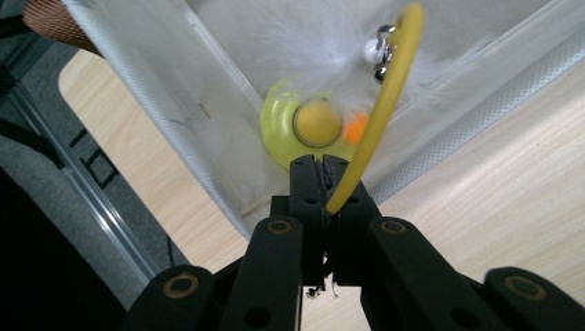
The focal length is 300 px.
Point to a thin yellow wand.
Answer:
[385,88]

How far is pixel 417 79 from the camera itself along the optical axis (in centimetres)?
28.0

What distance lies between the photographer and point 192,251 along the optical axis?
0.36 meters

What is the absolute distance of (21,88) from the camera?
1.12m

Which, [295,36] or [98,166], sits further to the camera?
[98,166]

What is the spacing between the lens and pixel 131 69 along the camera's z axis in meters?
0.13

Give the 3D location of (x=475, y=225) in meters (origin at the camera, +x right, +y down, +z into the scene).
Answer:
(0.180, 0.059, 0.293)

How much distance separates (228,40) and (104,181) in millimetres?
1043

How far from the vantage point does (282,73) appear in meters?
0.30

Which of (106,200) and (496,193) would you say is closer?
(496,193)

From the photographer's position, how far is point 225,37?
30.7 cm

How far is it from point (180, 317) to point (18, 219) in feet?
4.11

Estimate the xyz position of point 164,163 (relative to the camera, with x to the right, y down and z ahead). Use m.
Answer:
(-0.148, -0.003, 0.346)

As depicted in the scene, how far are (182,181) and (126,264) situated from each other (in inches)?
40.13

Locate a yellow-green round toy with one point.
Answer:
(297, 124)

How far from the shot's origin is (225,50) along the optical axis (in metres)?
0.31

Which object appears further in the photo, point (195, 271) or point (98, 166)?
point (98, 166)

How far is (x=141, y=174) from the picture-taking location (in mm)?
354
